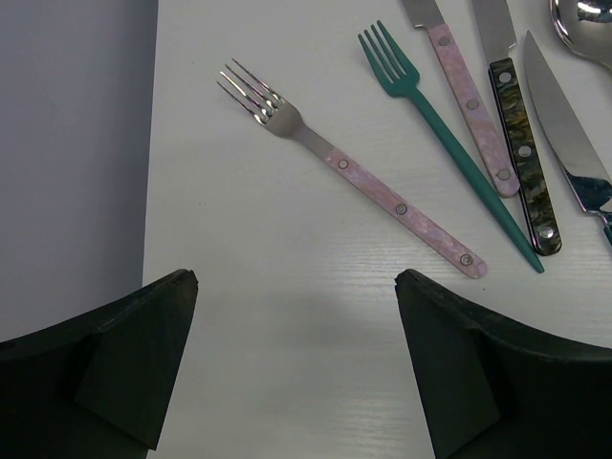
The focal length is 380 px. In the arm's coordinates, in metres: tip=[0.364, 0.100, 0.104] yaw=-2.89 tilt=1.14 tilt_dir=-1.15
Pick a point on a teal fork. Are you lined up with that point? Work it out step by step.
Teal fork: at (396, 74)
Where the gripper would land, going straight down: (348, 290)
Gap right in the image ≈ 0.038 m
Gap up in the image ≈ 0.136 m
Image right, in the arm's axes = (cos(yaw), sin(yaw)) = (cos(-2.89), sin(-2.89)) = (-0.969, -0.249)
Image up, in the arm's axes = (-sin(yaw), cos(yaw)) = (0.249, -0.969)
Move = gap right × image right + gap up × image up = 0.038 × (-0.969, -0.249) + 0.136 × (0.249, -0.969) = (-0.003, -0.141) m
Target = tip + move = (0.364, 0.100) + (-0.003, -0.141) = (0.361, -0.041) m
Distance to move = √((-0.003)² + (-0.141)²) = 0.141 m
Lined up (within 0.02 m)? 0.141 ≥ 0.02, so no
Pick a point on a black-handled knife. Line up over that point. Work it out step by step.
Black-handled knife: at (498, 37)
Where the gripper would land, going straight down: (348, 290)
Gap right in the image ≈ 0.099 m
Gap up in the image ≈ 0.146 m
Image right, in the arm's axes = (cos(yaw), sin(yaw)) = (cos(-2.89), sin(-2.89)) = (-0.969, -0.249)
Image up, in the arm's axes = (-sin(yaw), cos(yaw)) = (0.249, -0.969)
Move = gap right × image right + gap up × image up = 0.099 × (-0.969, -0.249) + 0.146 × (0.249, -0.969) = (-0.060, -0.166) m
Target = tip + move = (0.364, 0.100) + (-0.060, -0.166) = (0.304, -0.066) m
Distance to move = √((-0.060)² + (-0.166)²) = 0.177 m
Lined up before the move (within 0.02 m)? 0.177 ≥ 0.02, so no
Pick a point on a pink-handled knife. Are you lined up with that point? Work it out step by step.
Pink-handled knife: at (493, 153)
Where the gripper would land, going straight down: (348, 290)
Gap right in the image ≈ 0.089 m
Gap up in the image ≈ 0.072 m
Image right, in the arm's axes = (cos(yaw), sin(yaw)) = (cos(-2.89), sin(-2.89)) = (-0.969, -0.249)
Image up, in the arm's axes = (-sin(yaw), cos(yaw)) = (0.249, -0.969)
Move = gap right × image right + gap up × image up = 0.089 × (-0.969, -0.249) + 0.072 × (0.249, -0.969) = (-0.068, -0.092) m
Target = tip + move = (0.364, 0.100) + (-0.068, -0.092) = (0.296, 0.008) m
Distance to move = √((-0.068)² + (-0.092)²) = 0.114 m
Lined up (within 0.02 m)? 0.114 ≥ 0.02, so no
